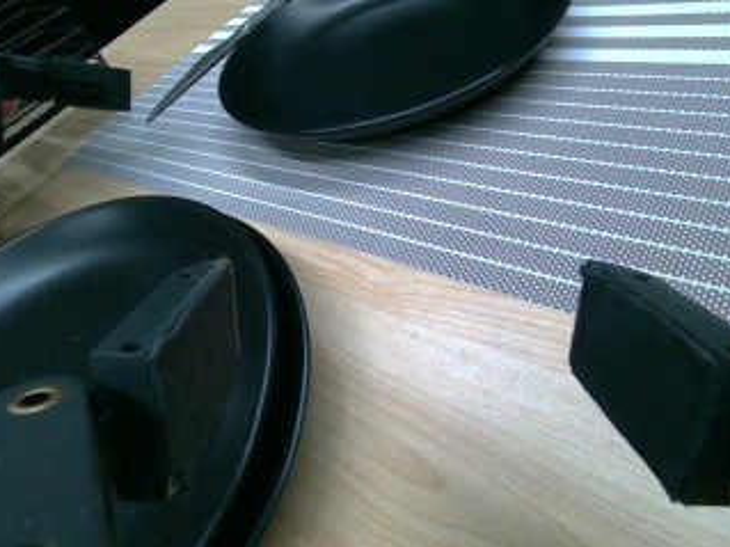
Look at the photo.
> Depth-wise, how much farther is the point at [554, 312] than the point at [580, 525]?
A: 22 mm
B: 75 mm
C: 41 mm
C
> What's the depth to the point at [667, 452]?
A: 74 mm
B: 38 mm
A
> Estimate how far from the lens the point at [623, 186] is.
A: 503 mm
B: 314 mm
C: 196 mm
C
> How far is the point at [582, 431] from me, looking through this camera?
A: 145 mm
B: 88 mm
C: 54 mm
A
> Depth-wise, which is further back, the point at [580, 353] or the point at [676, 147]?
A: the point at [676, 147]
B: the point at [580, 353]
A
